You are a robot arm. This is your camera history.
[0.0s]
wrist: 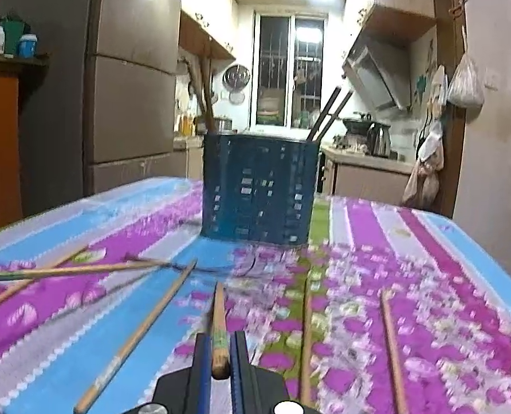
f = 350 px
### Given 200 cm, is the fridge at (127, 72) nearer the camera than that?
Yep.

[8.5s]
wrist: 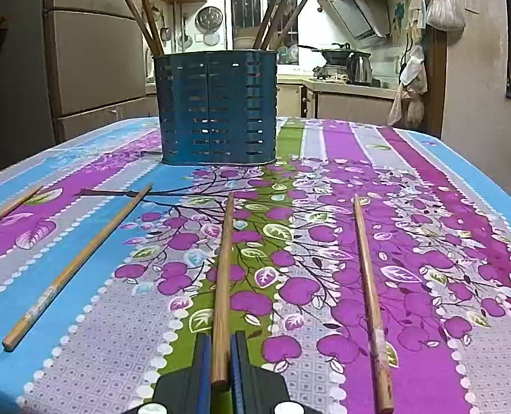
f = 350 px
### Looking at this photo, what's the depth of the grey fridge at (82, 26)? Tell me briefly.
The grey fridge at (82, 26) sits about 92.7 cm away.

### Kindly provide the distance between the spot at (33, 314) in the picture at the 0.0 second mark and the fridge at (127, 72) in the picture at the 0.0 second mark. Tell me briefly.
Roughly 104.2 cm in a straight line.

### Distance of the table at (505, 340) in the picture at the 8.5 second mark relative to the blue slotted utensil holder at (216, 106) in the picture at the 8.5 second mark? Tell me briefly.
Roughly 36.4 cm.

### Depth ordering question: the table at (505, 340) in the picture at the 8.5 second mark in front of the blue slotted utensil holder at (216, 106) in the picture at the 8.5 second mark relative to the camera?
Yep.

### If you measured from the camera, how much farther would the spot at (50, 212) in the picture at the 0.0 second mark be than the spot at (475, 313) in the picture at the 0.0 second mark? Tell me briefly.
23.8 cm more distance.

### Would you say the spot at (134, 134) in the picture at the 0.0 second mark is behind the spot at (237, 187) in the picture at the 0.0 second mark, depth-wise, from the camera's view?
Yep.

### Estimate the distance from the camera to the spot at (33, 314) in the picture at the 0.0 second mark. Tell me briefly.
Estimated at 24.3 cm.

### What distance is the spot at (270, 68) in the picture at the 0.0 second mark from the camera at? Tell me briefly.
Somewhere near 362.0 cm.

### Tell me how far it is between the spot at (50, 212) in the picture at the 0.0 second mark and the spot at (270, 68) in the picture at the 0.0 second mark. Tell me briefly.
About 346.7 cm apart.

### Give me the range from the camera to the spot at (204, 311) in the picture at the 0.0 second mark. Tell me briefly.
28.1 cm or so.

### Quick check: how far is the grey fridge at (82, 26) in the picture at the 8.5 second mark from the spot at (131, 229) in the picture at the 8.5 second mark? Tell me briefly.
The distance is about 100.5 cm.

